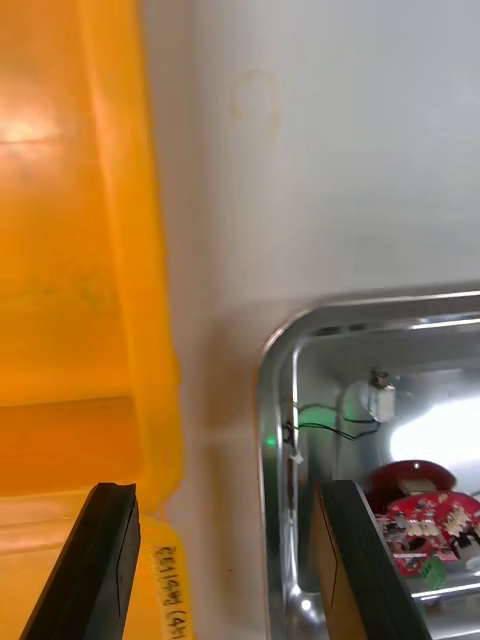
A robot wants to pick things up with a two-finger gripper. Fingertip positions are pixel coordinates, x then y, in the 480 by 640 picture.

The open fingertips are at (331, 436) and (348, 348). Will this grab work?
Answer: No

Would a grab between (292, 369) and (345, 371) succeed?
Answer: No

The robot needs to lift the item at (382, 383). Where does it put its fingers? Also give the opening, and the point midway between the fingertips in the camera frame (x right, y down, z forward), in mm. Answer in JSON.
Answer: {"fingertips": [[352, 394], [403, 392]], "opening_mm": 32, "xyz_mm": [88, 49, 233]}

